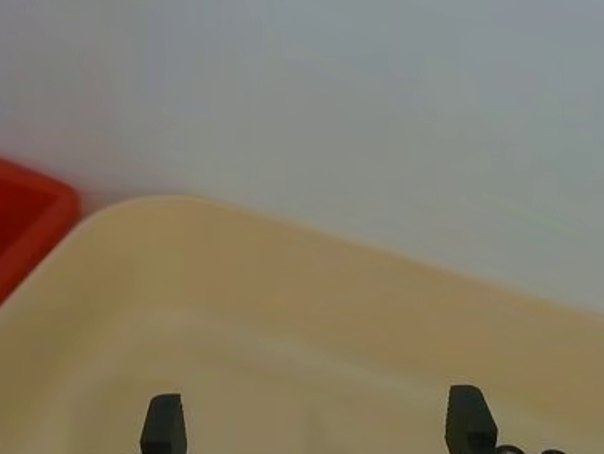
distance from camera to the surface at (266, 115) ... 27.7 cm
the surface at (266, 115) to the surface at (11, 61) straight line ... 12.4 cm
depth at the surface at (227, 413) ... 29.7 cm
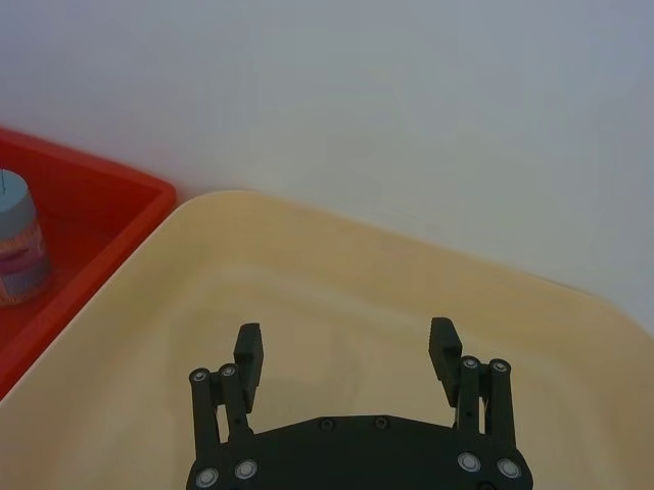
distance from camera to the surface at (211, 469) ... 10.1 cm
the surface at (211, 469) to the surface at (72, 301) straight line ... 14.7 cm
depth at the surface at (107, 392) ... 22.8 cm
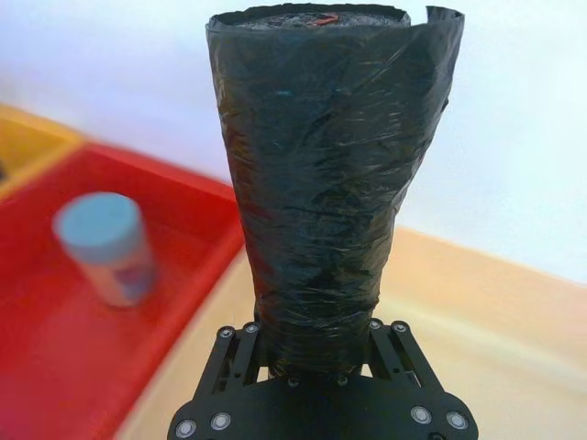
distance from camera to the surface at (537, 85) ... 16.9 cm
the surface at (537, 85) to the surface at (292, 281) straight line ... 16.0 cm
depth at the surface at (312, 291) ... 9.3 cm
